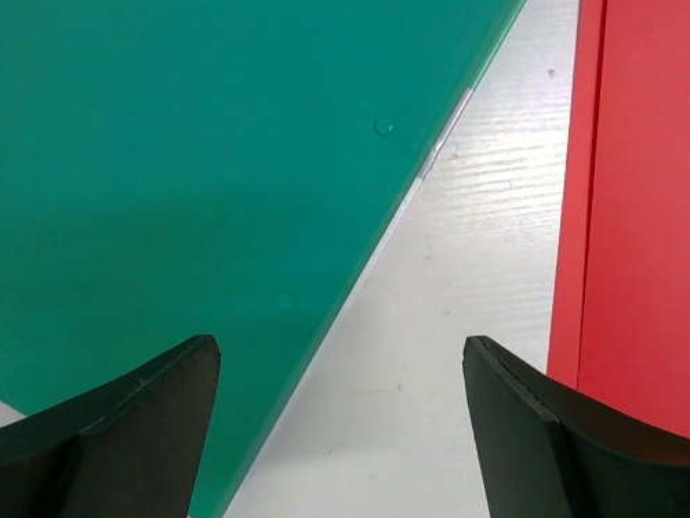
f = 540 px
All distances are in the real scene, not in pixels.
- How far is it from the spot at (x=22, y=290) over to the spot at (x=348, y=163)? Tell me briefly.
- Best guess: 16.1 cm.
- How far is it from the spot at (x=55, y=35) over to the spot at (x=512, y=319)? Tell me briefly.
- Best guess: 23.8 cm.
- How far is it from the spot at (x=246, y=234) over to the spot at (x=362, y=243)? Tell me briefly.
- Best guess: 5.1 cm.
- Distance of the spot at (x=36, y=399) from the lens? Tell me briefly.
- Looks like 25.3 cm.
